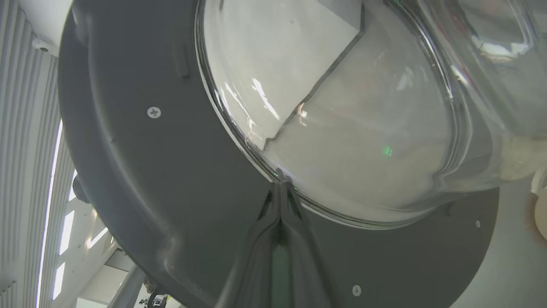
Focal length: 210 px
(1) For this image, determine the depth of pixel [493, 276]. Use centimeters.
Solution: 33.8 cm
(2) For this image, determine the depth of pixel [499, 245]. Use centimeters.
Solution: 35.2 cm
(3) Pixel [499, 245] and pixel [493, 276]: distance, in centimeters?
Solution: 5.6 cm
